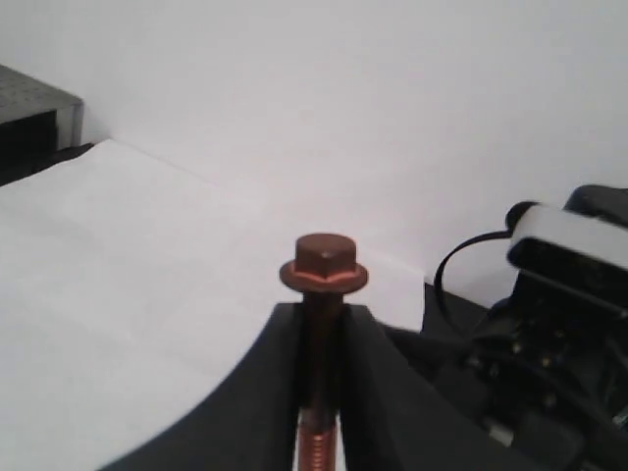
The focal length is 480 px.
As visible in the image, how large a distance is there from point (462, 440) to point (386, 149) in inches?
22.86

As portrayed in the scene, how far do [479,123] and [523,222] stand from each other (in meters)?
0.385

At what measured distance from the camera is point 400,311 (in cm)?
62.6

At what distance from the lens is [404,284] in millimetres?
677

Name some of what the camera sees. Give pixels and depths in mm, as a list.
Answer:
- copper-brown metal hex-head bolt [323,268]: 105 mm

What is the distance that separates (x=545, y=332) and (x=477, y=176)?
40.9 cm

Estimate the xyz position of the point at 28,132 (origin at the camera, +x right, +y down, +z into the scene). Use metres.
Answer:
(-0.378, -0.108, 0.647)

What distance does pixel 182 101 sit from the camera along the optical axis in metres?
0.687

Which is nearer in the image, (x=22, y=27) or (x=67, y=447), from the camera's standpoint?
(x=67, y=447)

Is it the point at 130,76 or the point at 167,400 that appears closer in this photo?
the point at 167,400

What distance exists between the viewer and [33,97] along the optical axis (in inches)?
26.97

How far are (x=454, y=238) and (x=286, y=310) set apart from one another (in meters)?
0.583

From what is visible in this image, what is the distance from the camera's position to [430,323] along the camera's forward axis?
0.618 meters

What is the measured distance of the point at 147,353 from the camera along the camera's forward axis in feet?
1.538

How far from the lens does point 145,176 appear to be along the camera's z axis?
0.716 metres

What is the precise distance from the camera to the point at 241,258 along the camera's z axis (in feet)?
2.058

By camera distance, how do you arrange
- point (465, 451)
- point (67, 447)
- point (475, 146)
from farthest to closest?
1. point (475, 146)
2. point (67, 447)
3. point (465, 451)

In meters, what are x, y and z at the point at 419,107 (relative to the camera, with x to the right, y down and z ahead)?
(0.128, -0.132, 0.596)
